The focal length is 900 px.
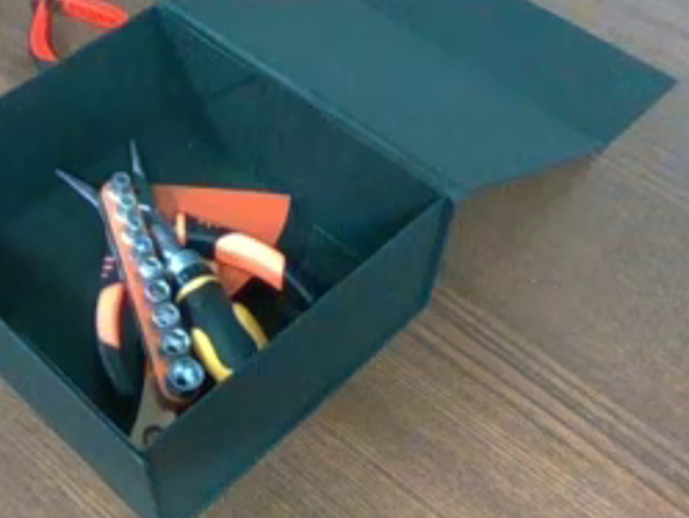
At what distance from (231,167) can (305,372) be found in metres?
0.173

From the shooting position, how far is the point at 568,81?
0.586 metres

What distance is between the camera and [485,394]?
1.439 feet

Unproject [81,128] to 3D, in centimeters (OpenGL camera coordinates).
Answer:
(-14.2, 7.0, -47.9)

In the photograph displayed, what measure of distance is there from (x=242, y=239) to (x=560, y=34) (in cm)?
28.9

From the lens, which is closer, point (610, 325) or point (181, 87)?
point (610, 325)

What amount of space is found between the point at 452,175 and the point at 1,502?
9.92 inches

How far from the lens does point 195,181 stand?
19.90 inches

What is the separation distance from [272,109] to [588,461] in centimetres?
22.8

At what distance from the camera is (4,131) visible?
0.439 meters

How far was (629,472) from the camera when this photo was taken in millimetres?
419

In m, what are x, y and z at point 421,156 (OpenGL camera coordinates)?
(0.034, 0.046, -0.426)

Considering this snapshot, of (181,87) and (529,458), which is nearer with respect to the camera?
(529,458)

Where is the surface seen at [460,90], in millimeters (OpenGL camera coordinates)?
(65, 96, -538)

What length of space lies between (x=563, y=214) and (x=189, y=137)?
0.704ft

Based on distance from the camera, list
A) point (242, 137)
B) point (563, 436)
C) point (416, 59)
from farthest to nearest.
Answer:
point (416, 59), point (242, 137), point (563, 436)

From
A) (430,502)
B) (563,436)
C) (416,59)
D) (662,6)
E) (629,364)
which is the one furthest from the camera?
(662,6)

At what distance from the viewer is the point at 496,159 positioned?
0.462 meters

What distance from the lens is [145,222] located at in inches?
17.09

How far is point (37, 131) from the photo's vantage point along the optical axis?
1.493ft

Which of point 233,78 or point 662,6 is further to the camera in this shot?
point 662,6

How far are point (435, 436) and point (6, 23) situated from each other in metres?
0.391

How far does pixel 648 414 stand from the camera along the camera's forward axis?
1.444ft
